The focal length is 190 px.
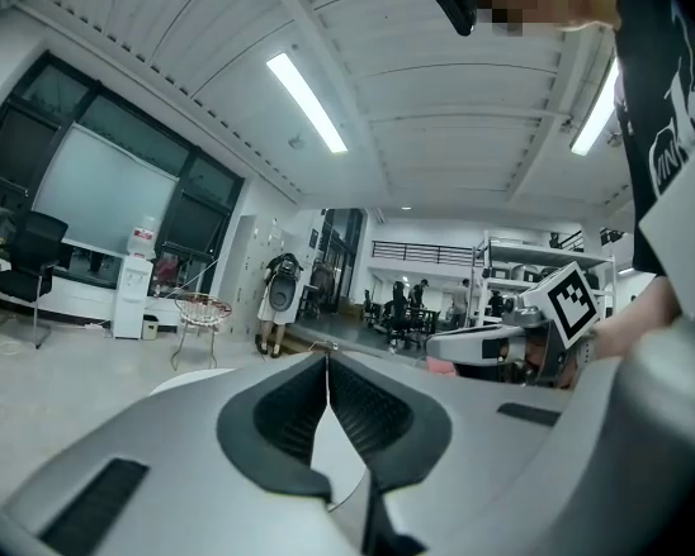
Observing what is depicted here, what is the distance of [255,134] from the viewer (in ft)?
6.828

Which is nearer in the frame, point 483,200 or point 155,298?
point 155,298

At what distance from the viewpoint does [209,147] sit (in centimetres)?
196.7

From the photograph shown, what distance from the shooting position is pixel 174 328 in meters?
1.855

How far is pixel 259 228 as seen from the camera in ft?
8.194

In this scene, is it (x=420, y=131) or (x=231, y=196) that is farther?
(x=231, y=196)

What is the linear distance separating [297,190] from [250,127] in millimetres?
1710

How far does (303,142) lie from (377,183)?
154.6 centimetres

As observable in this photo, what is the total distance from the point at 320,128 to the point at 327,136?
121 millimetres

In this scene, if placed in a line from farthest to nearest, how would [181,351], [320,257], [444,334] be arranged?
[320,257]
[181,351]
[444,334]

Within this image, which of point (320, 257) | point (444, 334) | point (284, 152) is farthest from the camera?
point (320, 257)

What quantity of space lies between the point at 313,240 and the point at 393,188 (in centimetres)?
231.5

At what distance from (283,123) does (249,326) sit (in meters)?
2.865

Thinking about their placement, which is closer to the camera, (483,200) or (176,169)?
(176,169)

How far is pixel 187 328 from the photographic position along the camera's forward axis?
6.391 feet

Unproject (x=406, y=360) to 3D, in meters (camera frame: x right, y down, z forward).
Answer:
(0.891, 1.236, 2.766)

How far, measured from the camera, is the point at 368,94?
140.2cm

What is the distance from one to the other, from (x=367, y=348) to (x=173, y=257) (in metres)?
3.208

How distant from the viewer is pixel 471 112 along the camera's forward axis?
135.4cm

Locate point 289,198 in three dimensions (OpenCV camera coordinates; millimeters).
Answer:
(-1150, -1616, 3540)

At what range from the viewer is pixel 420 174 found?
2544mm

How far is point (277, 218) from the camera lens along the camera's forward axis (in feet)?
10.976

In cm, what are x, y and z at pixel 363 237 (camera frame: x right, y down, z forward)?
(48.5, -120.7, 563.8)
